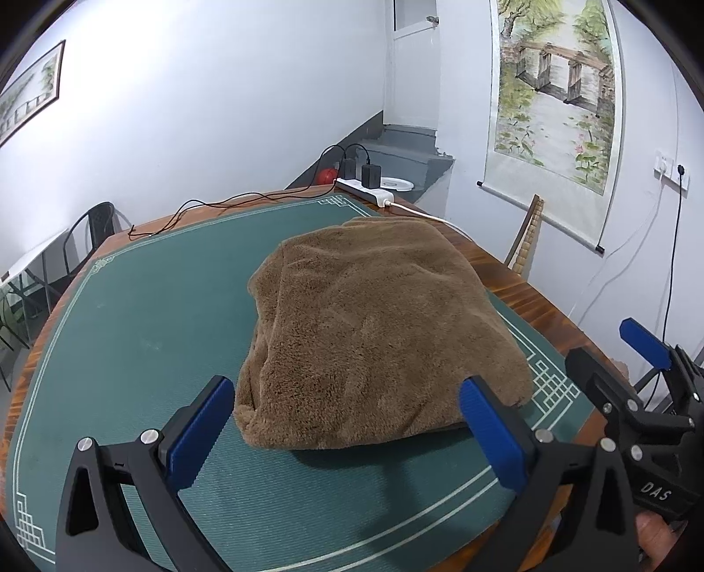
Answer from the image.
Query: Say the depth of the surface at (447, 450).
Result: ~20.6 cm
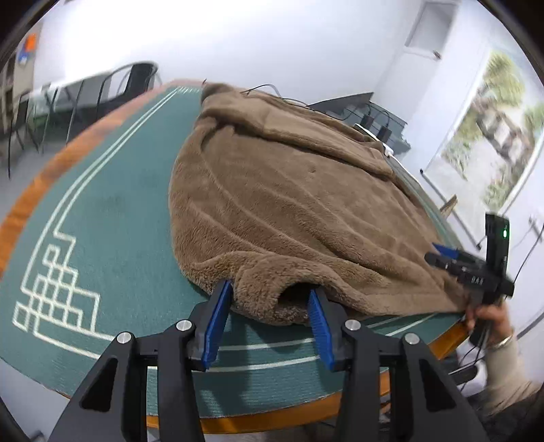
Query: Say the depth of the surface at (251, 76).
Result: ~165.4 cm
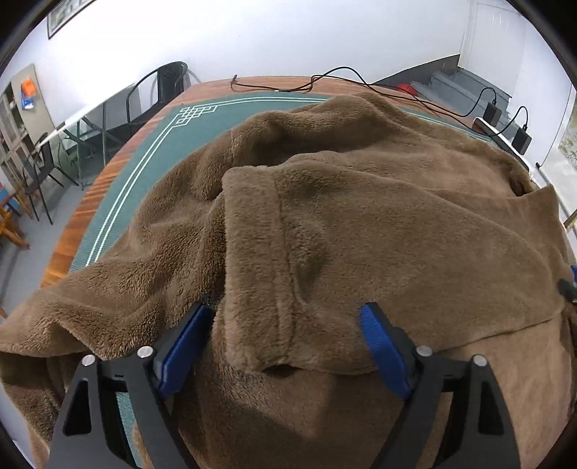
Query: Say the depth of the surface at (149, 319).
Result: ~9.4 cm
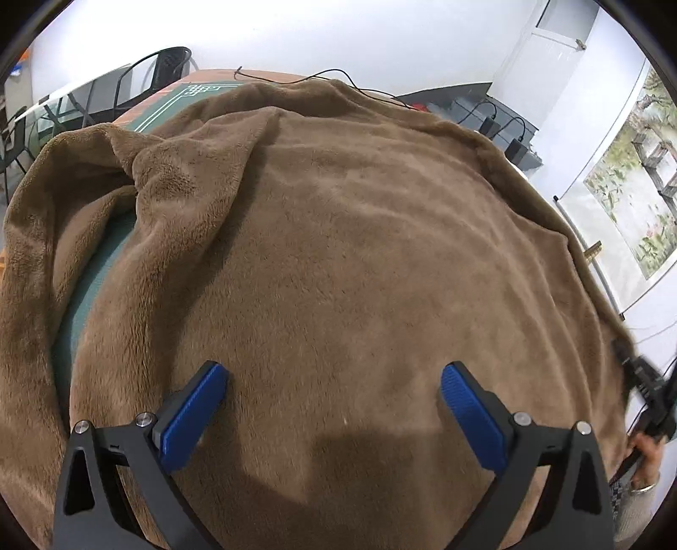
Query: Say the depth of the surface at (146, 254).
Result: ~10.8 cm
